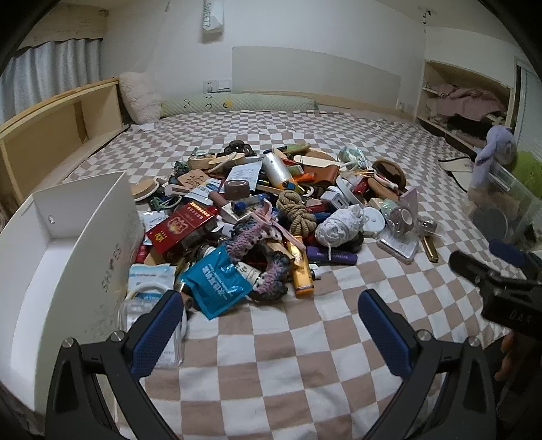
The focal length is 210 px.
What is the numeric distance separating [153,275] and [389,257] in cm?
34.2

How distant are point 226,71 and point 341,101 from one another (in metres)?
0.754

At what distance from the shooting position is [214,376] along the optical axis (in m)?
0.163

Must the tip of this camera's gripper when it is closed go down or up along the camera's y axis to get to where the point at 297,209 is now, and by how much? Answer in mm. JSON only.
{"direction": "up", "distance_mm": 68}

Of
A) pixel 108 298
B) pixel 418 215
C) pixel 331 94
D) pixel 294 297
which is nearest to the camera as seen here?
pixel 108 298

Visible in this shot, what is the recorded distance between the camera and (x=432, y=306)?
0.721 ft

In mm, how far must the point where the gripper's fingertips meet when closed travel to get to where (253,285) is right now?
103

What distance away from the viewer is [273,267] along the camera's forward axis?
0.773ft

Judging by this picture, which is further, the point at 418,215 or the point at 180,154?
the point at 180,154

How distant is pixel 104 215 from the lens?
180 mm

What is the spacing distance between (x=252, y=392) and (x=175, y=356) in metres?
0.085

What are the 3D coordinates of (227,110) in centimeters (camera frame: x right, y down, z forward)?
(-22.6, -65.8, 97.4)

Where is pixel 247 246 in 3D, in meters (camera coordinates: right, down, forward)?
(-0.026, 0.018, 0.252)

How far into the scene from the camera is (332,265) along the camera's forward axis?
0.287 meters

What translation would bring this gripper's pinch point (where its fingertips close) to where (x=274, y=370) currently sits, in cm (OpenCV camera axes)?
(0.5, 10.2, 4.2)

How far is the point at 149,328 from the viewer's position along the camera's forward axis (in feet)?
0.232

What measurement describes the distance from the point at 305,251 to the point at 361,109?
4.488 feet

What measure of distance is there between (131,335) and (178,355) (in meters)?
0.144

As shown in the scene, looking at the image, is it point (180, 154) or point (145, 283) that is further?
point (180, 154)

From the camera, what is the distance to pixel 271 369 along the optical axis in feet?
0.568

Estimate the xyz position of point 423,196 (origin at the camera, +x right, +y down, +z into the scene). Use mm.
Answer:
(425, -98, 450)

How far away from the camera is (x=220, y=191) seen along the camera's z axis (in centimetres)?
36.7

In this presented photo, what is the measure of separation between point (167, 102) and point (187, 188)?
92.3 cm

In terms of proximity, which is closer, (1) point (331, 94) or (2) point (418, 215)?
(2) point (418, 215)

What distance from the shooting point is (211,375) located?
16.4 centimetres

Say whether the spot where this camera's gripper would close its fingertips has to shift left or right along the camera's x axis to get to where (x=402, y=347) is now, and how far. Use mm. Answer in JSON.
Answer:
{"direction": "right", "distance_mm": 52}

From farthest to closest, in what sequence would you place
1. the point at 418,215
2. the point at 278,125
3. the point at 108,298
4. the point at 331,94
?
the point at 331,94, the point at 278,125, the point at 418,215, the point at 108,298
